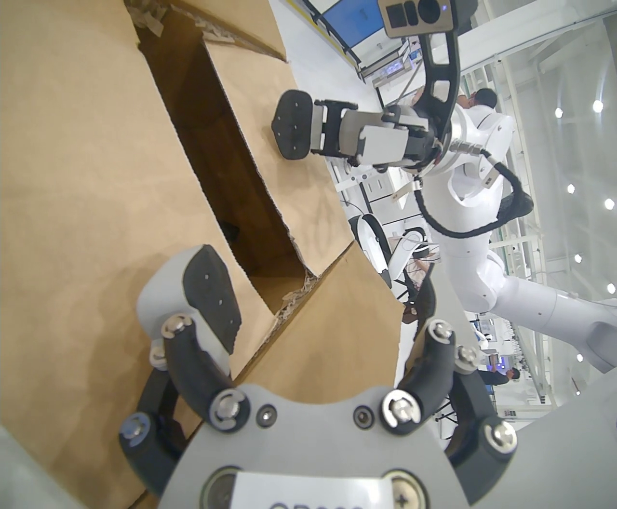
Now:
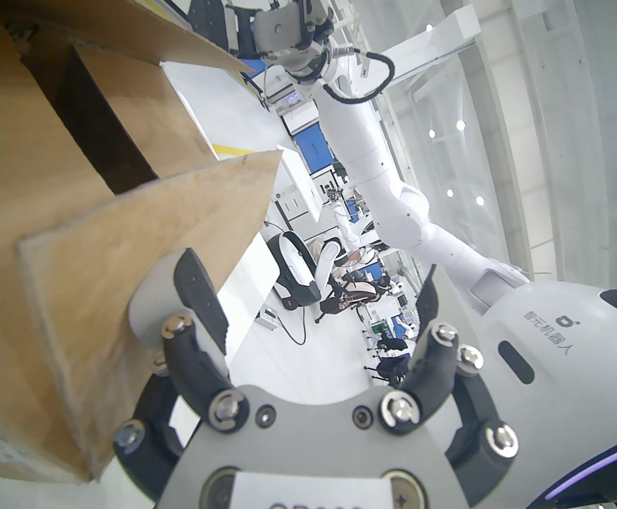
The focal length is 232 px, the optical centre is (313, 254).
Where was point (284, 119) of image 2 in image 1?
[379, 91]
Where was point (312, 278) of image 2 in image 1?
[386, 267]
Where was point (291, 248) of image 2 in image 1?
[368, 233]
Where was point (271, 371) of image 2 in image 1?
hidden
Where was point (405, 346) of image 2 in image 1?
hidden
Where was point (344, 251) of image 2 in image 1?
[426, 243]
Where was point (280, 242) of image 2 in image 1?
[358, 224]
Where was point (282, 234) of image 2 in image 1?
[362, 216]
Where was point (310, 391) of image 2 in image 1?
hidden
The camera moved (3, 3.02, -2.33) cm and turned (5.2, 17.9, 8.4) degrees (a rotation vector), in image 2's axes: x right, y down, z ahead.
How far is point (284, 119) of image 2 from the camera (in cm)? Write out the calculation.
In image 1: (379, 91)
Lens distortion: small
With the camera's turn undone = (379, 91) rotated by (-5.2, -17.9, -8.4) degrees = (283, 122)
Shift in y = 122 - 119 = 3 px, too small to triangulate
Depth ≈ 678.9 cm
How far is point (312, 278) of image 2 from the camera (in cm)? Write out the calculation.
In image 1: (386, 267)
Lens distortion: small
With the camera's turn undone = (386, 267) rotated by (-5.2, -17.9, -8.4) degrees = (314, 282)
Shift in y = 282 - 278 = 4 px, too small to triangulate
Depth ≈ 216.0 cm
